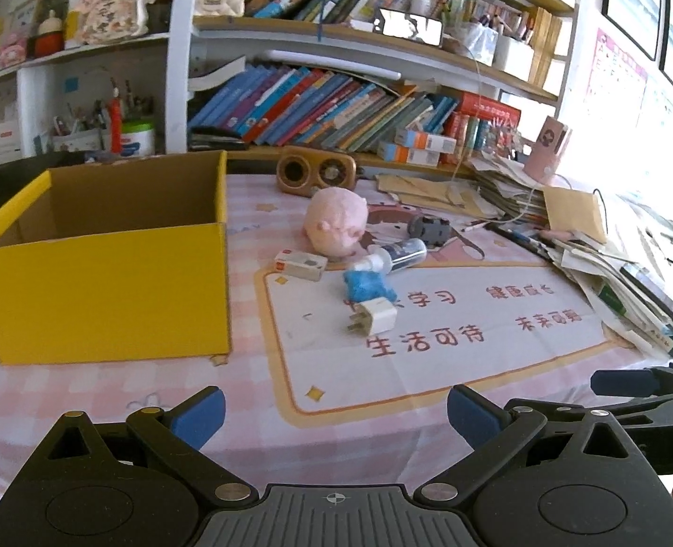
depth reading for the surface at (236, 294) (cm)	34.5
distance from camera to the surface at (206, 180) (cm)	38.8
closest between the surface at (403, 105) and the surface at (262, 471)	surface at (262, 471)
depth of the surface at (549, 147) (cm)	66.6
